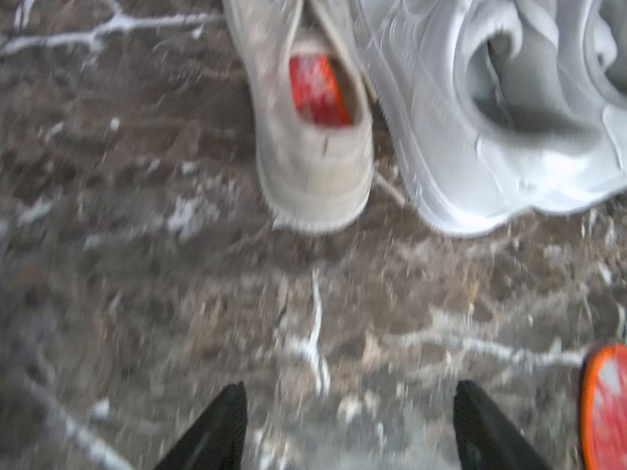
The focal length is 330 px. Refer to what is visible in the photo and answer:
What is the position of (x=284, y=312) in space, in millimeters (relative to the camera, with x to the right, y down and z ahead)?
(-18, 47, 227)

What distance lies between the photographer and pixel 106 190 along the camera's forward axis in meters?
0.238

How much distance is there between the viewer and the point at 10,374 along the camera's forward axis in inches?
8.32

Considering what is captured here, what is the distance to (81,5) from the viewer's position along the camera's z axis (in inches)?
10.64

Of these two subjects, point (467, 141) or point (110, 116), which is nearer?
point (467, 141)

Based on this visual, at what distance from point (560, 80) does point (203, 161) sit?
0.242 m

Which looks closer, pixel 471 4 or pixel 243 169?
pixel 471 4

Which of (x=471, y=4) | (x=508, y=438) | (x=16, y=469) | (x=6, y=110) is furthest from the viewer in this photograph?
(x=6, y=110)

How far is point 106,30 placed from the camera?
266 mm

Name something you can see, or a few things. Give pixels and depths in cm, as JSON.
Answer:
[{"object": "beige shoe", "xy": [315, 169], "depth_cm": 17.4}, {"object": "bench", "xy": [86, 280], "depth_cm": 22.5}, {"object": "back tan shoe", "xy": [315, 127], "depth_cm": 16.2}]

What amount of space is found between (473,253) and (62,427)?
10.95 inches

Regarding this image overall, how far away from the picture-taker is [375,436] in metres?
0.213

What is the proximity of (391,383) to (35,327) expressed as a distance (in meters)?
0.220

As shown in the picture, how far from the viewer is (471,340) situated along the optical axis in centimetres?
23.0

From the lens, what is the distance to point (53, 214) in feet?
0.763

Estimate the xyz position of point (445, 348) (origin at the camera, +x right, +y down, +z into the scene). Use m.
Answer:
(0.093, 0.073, 0.227)

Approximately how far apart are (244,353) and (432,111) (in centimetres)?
18.2

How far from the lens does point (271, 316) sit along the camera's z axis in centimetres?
22.6
